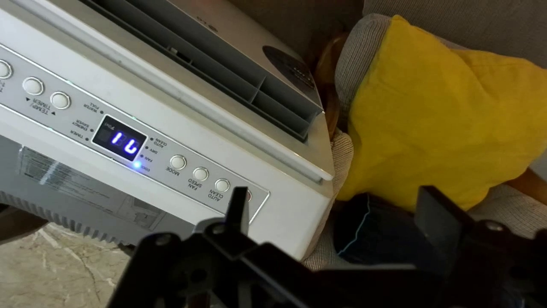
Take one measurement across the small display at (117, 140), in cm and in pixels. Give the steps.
Actual size: about 2.9 cm
Edges: (112, 152), (126, 125)
Size in the image = sqrt((126 - 112)^2 + (152 - 125)^2) = 30 px
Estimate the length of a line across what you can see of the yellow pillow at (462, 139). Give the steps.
Actual size: about 36.1 cm
Edges: (353, 101), (529, 163)
Size in the image = sqrt((529 - 353)^2 + (163 - 101)^2) = 187 px
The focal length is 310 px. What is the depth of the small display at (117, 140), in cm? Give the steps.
Distance = focal length * actual size / size in the image = 310 * 2.9 / 30 = 30.0 cm
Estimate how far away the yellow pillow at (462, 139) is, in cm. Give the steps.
Distance = focal length * actual size / size in the image = 310 * 36.1 / 187 = 59.8 cm
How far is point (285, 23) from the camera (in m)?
1.012
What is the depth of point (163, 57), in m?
0.310
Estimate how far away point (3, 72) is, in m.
0.263
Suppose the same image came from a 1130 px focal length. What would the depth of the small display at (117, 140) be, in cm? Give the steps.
Distance = focal length * actual size / size in the image = 1130 * 2.9 / 30 = 109.2 cm
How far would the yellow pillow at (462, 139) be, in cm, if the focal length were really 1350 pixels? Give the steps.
Distance = focal length * actual size / size in the image = 1350 * 36.1 / 187 = 260.6 cm
